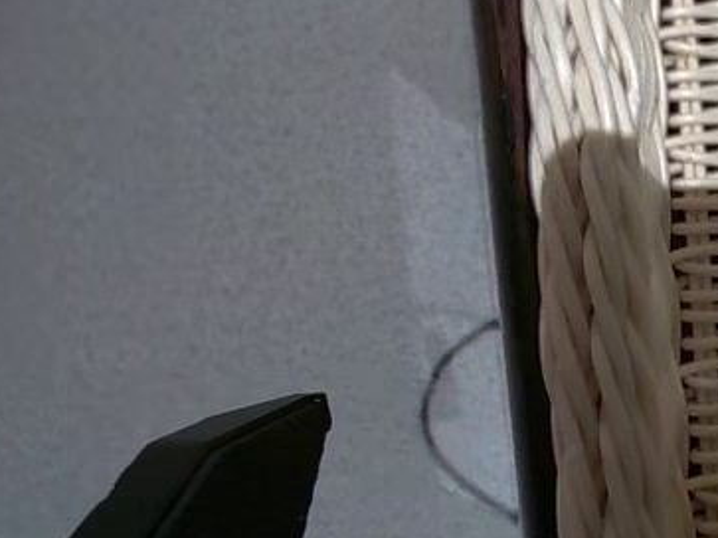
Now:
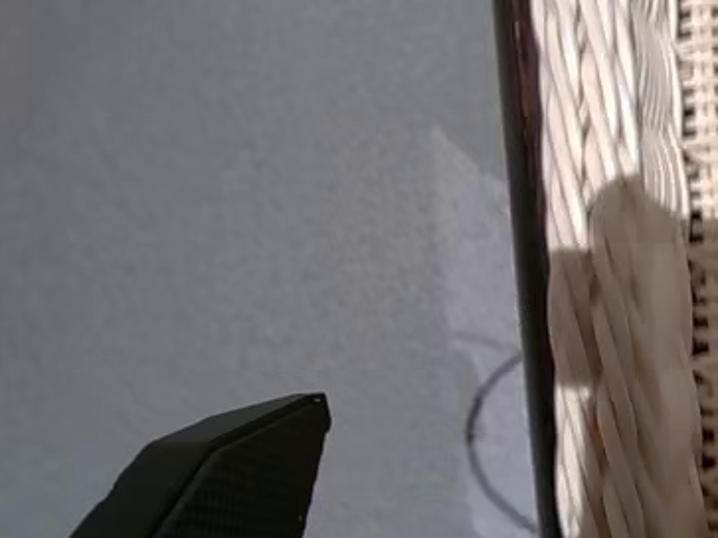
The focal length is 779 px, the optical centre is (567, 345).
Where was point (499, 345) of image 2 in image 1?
[464, 297]
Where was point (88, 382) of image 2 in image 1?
[35, 337]
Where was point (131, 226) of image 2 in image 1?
[77, 174]
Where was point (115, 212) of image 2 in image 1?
[59, 159]
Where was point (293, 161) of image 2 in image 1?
[247, 105]
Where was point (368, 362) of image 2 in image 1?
[329, 312]
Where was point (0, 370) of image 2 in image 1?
out of view
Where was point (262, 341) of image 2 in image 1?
[218, 291]
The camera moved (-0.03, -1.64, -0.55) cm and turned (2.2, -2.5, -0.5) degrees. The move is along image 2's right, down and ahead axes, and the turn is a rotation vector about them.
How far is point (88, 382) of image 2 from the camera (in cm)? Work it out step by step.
Match in image 1: (35, 337)
Lens distortion: too large to triangulate
Estimated depth ≈ 61.1 cm
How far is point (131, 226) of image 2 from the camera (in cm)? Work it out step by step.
Match in image 1: (77, 174)
Lens distortion: too large to triangulate
Estimated depth ≈ 62.0 cm
